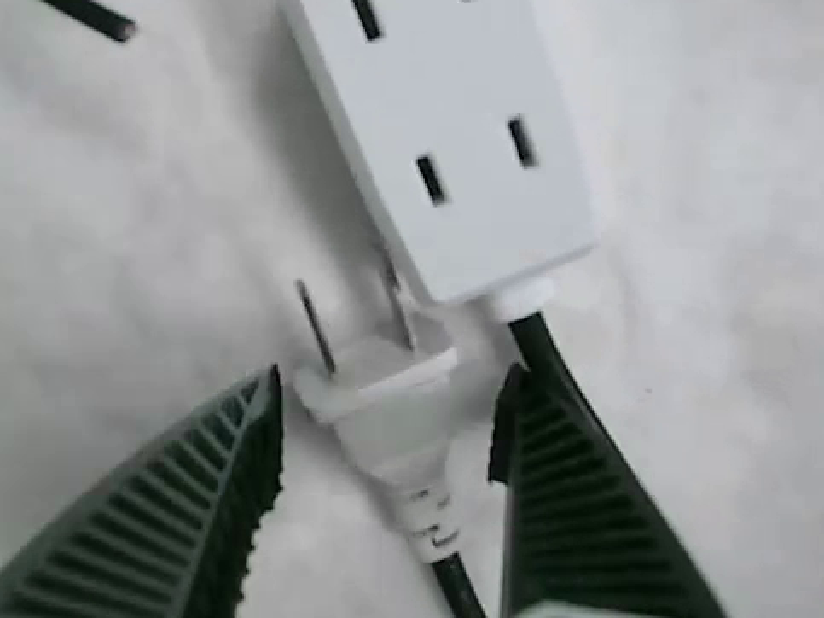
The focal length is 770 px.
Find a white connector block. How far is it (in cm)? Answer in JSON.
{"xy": [408, 14], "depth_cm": 9.6}
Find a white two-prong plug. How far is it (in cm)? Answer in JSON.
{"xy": [382, 393], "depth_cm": 11.6}
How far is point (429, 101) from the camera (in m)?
0.10
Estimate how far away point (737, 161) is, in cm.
11.0
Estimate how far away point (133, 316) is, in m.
0.12
